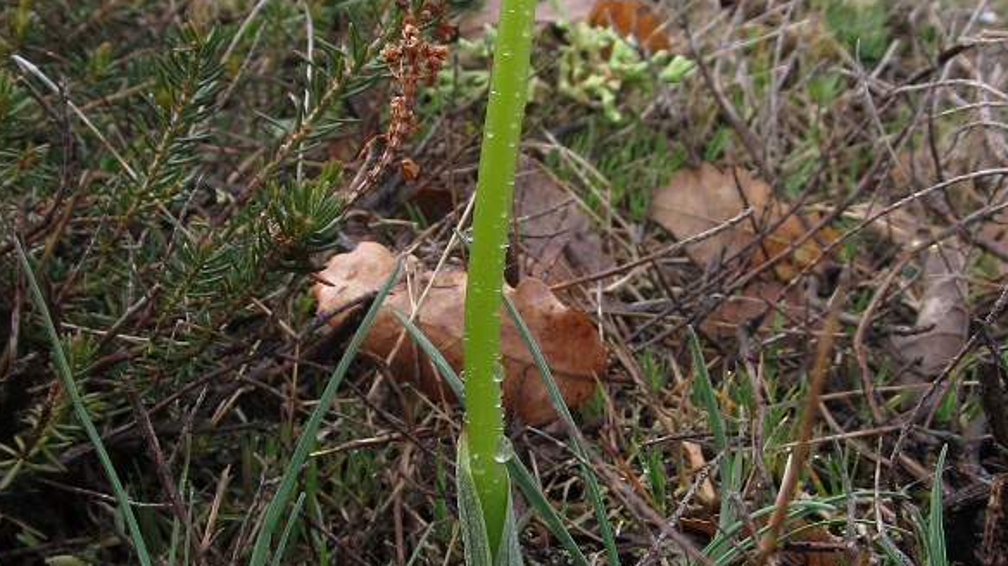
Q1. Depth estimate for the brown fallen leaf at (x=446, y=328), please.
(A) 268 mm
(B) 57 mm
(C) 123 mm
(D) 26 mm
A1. A

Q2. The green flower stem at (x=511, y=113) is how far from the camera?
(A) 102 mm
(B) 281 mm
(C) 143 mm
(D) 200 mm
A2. D

